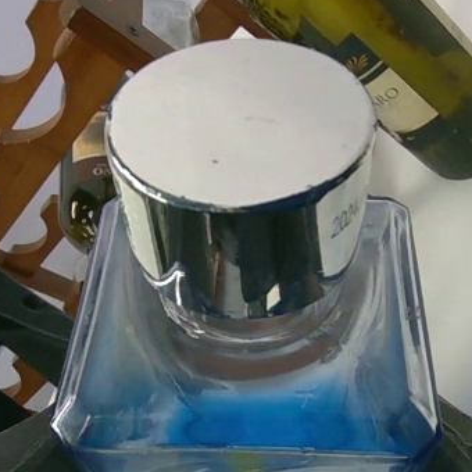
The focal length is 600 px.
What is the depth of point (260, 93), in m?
0.08
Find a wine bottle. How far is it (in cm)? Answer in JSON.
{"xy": [365, 17], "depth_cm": 32.2}
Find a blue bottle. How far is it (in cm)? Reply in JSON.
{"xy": [246, 419], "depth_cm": 8.9}
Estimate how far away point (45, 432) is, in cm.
9.8
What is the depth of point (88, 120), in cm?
36.3
